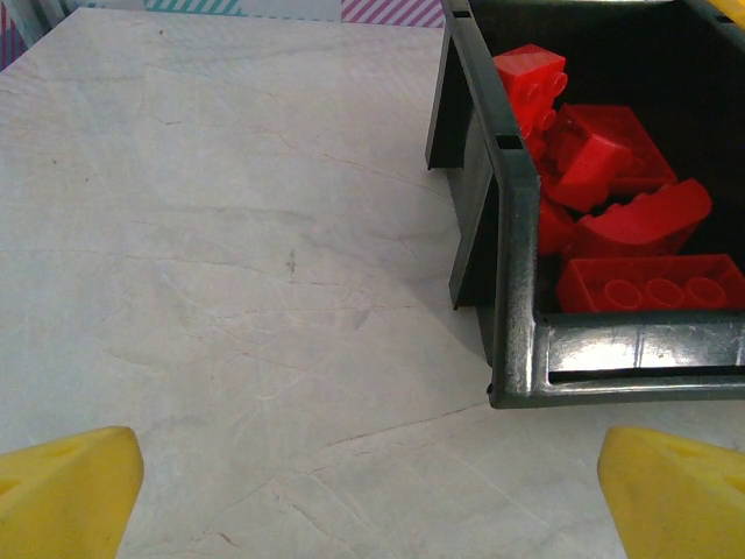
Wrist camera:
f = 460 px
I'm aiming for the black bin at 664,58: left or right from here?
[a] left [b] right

b

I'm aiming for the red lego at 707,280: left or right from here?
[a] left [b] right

b

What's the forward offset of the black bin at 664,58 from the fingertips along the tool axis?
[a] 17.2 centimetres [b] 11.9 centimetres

a

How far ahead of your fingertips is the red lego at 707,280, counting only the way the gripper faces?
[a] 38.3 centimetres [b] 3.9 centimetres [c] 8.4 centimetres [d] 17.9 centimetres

c

